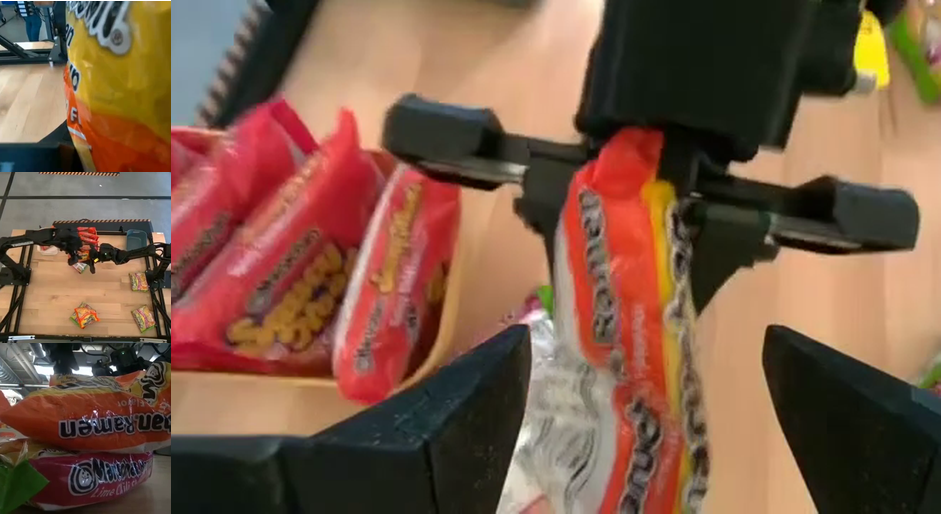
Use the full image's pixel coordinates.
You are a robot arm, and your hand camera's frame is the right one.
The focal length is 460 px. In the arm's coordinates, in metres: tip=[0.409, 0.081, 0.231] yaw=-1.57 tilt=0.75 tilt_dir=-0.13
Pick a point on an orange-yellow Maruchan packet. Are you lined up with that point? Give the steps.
Orange-yellow Maruchan packet: at (627, 343)
Spot straight below the gripper: (645, 342)
Gap right in the image ≈ -0.005 m
Gap up in the image ≈ -0.002 m
Image right, in the arm's axes = (cos(yaw), sin(yaw)) = (cos(-1.57), sin(-1.57)) = (0.001, -1.000)
Image up, in the arm's axes = (-sin(yaw), cos(yaw)) = (1.000, 0.001)
Move = gap right × image right + gap up × image up = -0.005 × (0.001, -1.000) + (-0.002) × (1.000, 0.001) = (-0.002, 0.005) m
Goal = tip + move = (0.409, 0.081) + (-0.002, 0.005) = (0.407, 0.086) m
Distance to move = √((-0.002)² + 0.005²) = 0.005 m
Lined up (within 0.02 m)? 0.005 < 0.02, so yes
